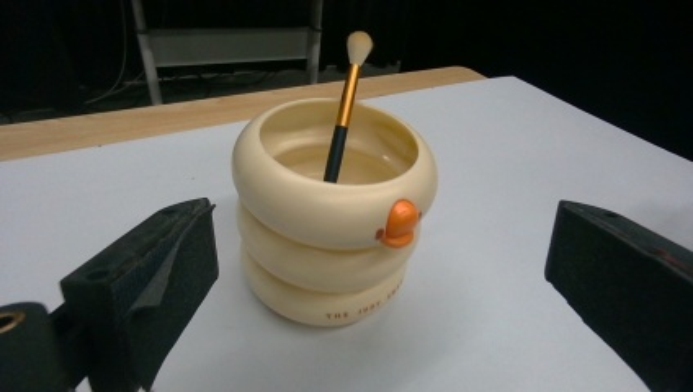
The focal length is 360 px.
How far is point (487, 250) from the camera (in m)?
0.27
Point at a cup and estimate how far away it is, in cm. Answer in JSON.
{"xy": [330, 232], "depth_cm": 14.7}
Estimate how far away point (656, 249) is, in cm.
6.8
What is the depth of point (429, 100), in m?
0.47
